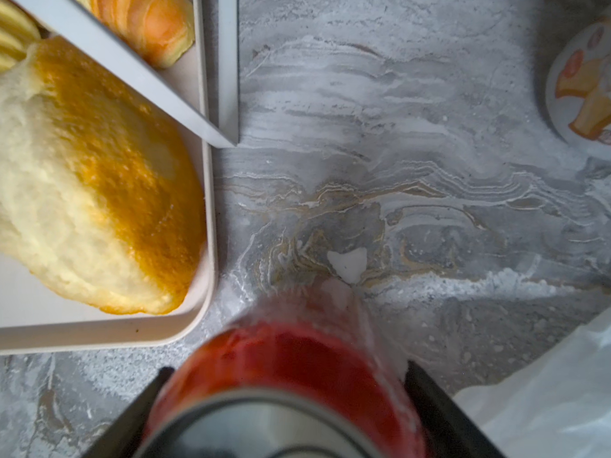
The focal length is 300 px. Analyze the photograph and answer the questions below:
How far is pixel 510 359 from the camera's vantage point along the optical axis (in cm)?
15.7

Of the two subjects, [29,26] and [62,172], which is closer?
[62,172]

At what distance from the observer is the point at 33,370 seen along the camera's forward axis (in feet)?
0.594

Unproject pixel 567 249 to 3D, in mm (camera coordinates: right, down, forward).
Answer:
(129, 9, 156)

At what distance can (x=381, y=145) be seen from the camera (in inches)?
6.53

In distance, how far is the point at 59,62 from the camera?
12.5cm

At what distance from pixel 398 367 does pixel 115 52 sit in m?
0.172

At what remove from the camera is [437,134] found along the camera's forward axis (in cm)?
16.3

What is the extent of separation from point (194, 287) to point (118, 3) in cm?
14.7

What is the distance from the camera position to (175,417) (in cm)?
6.2

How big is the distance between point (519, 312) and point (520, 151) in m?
0.076

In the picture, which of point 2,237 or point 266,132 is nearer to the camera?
point 2,237

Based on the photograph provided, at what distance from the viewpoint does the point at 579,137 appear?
0.469ft

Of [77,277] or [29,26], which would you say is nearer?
[77,277]

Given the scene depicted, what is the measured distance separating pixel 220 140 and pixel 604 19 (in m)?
0.170

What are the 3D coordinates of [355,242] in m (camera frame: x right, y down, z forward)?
(0.026, 0.007, 0.166)

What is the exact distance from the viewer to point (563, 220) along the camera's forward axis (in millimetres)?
157

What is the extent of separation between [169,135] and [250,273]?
8.0cm

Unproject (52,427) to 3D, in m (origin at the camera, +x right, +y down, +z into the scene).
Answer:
(-0.151, 0.111, 0.179)

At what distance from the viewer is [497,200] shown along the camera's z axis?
160 millimetres

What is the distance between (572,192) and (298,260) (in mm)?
142
